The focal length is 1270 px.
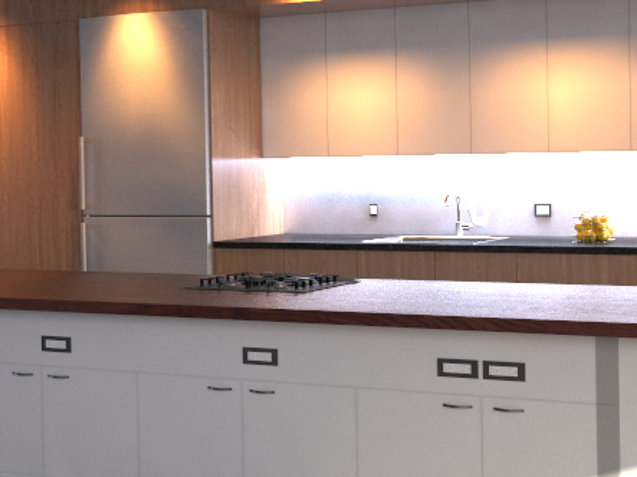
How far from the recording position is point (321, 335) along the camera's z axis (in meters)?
4.92

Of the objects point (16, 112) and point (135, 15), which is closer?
point (135, 15)

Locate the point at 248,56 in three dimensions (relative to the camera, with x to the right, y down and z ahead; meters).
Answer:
(-0.44, -1.14, 8.02)

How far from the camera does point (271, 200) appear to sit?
8272 millimetres

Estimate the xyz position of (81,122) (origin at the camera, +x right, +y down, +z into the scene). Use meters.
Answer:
(-1.50, -0.74, 8.20)

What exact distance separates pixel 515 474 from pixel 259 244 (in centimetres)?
329

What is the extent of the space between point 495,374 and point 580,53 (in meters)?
3.04

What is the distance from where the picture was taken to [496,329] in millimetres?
4422

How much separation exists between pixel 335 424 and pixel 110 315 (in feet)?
3.75

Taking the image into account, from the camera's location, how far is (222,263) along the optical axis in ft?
25.3

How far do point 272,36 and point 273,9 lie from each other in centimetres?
41

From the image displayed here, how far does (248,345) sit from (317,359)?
0.32 metres

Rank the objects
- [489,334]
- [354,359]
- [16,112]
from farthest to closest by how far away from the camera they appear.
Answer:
[16,112]
[354,359]
[489,334]

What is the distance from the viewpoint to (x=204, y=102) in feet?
25.1

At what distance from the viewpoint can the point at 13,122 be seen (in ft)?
27.8

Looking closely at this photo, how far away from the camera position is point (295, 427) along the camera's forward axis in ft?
16.4

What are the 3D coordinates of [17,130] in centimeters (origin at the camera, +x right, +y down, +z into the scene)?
(-195, -71, 847)

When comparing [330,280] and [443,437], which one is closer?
[443,437]

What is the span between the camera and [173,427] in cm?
531

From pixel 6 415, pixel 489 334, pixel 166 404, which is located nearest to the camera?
pixel 489 334

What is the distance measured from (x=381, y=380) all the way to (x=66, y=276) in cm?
231

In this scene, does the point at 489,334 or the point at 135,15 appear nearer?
the point at 489,334

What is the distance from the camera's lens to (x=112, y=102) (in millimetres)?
7981
